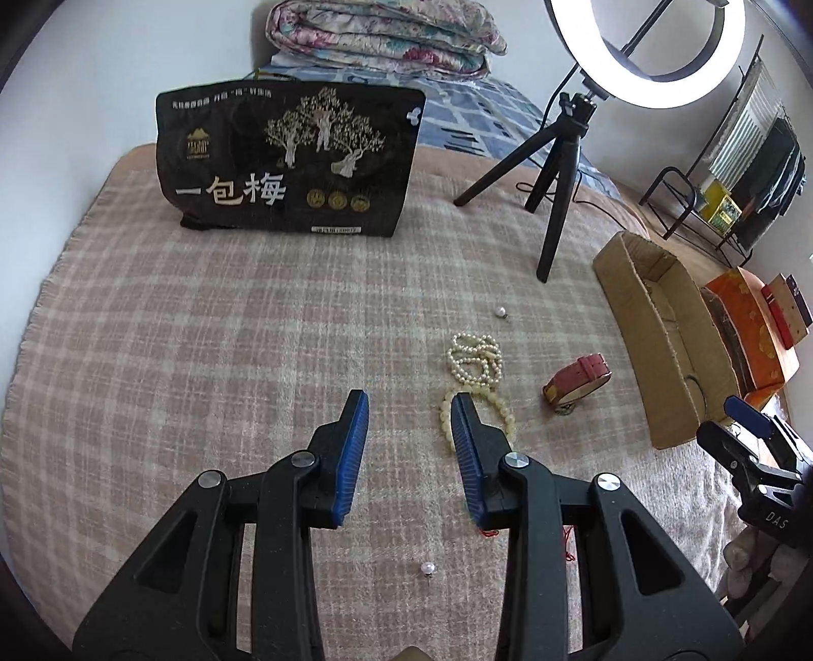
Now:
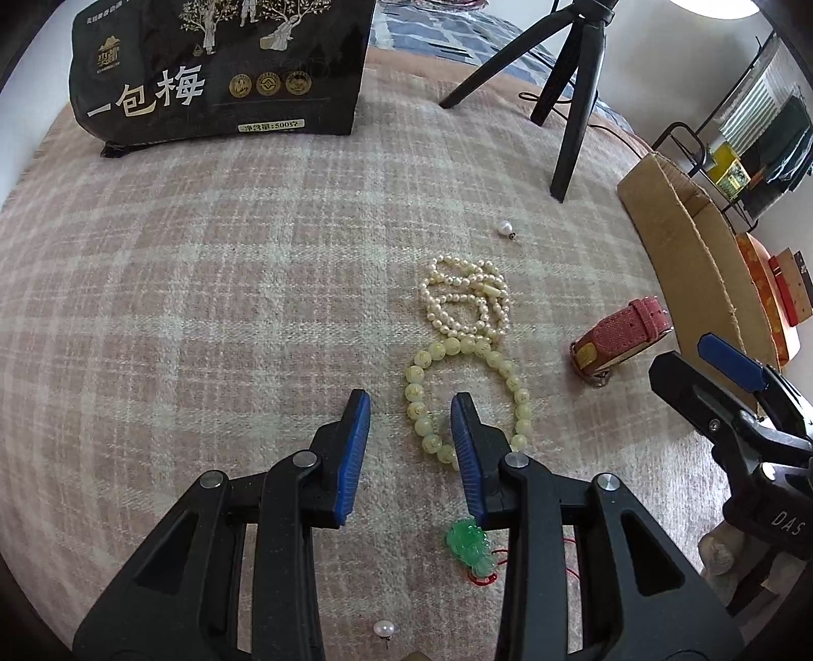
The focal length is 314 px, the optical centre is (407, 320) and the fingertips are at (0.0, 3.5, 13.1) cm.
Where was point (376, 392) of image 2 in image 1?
[423, 415]
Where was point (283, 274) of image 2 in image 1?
[362, 345]
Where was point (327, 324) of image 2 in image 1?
[392, 376]
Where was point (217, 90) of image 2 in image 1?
[296, 198]
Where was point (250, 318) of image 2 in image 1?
[343, 372]
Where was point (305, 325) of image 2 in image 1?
[378, 377]
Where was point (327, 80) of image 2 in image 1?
[380, 200]
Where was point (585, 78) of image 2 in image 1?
[564, 180]
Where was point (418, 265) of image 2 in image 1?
[445, 340]
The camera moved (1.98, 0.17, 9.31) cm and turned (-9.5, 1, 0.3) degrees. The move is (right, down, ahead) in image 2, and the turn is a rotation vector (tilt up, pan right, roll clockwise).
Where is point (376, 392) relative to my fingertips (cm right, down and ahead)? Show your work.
Match in image 1: (423, 415)
Lens distortion: small
With the camera's turn undone = (423, 415) rotated by (9.5, -1, -0.3) degrees = (417, 360)
Shift in x = 417 − 376 = 41 px
Pixels from centre = 417 − 407 = 10 px
Depth = (focal length × move right − pixels from centre × move ahead) ÷ shift = (314 × 1.98 − 10 × 9.31) ÷ 41 = (621.72 − 93.1) ÷ 41 = 528.62 ÷ 41 = 12.9 cm
Right of the camera = (x − centre x) × depth ÷ focal length = (376 − 407) × 12.9 ÷ 314 = -1.3 cm
Down from the camera = (y − centre y) × depth ÷ focal length = (392 − 320) × 12.9 ÷ 314 = 3.0 cm
From the fingertips = (right, down, depth) − fingertips = (-1.3, 3.0, 12.9) − (0.0, 3.5, 13.1) = (-1.3, -0.5, -0.2) cm
Between the fingers? yes
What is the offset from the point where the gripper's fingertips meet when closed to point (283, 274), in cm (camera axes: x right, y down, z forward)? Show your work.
Match in image 1: (362, 345)
Lens distortion: too large to triangulate
Estimated depth ≈ 13.6 cm
Right of the camera ≈ -5.7 cm
Down from the camera ≈ -2.1 cm
From the fingertips = (right, down, depth) − fingertips = (-5.7, -2.1, 13.6) − (0.0, 3.5, 13.1) = (-5.7, -5.6, 0.5) cm
Between the fingers? no
